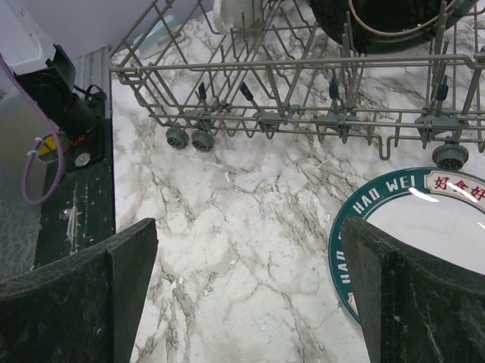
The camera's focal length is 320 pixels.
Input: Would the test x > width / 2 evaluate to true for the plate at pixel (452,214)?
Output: Yes
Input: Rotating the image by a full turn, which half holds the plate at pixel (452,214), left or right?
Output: Right
